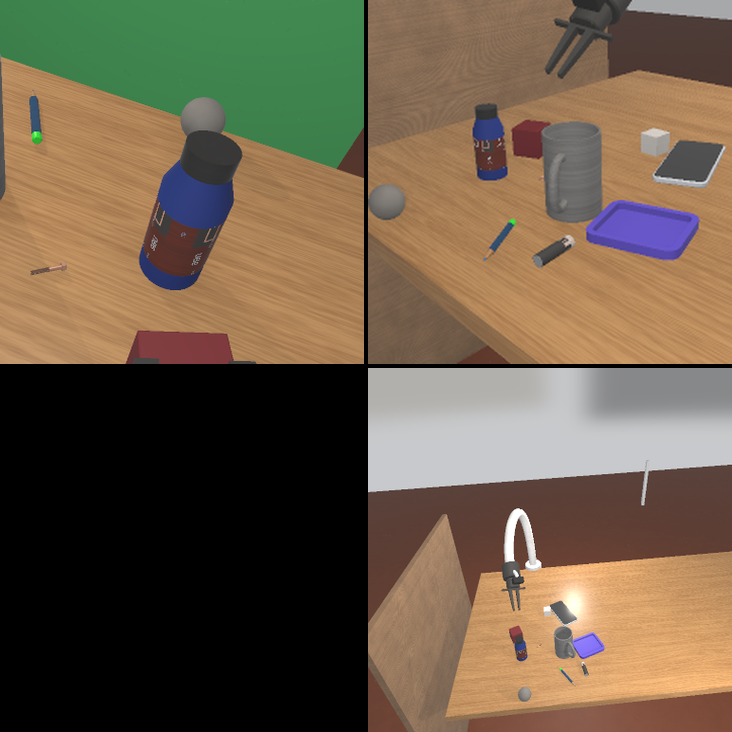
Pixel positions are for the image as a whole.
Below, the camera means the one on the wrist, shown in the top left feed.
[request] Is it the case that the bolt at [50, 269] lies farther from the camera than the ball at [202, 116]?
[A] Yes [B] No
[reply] [B] No
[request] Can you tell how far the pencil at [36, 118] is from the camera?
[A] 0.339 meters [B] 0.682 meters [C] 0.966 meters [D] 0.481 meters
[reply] [A] 0.339 meters
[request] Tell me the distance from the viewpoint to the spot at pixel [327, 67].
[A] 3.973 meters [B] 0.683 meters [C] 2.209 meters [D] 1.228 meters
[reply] [B] 0.683 meters
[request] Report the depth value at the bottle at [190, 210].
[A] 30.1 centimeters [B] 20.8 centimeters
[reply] [B] 20.8 centimeters
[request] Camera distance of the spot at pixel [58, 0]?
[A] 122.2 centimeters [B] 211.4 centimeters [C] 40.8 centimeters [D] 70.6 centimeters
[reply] [D] 70.6 centimeters
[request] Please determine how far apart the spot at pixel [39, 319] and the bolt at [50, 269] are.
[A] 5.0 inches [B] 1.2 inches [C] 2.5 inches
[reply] [B] 1.2 inches
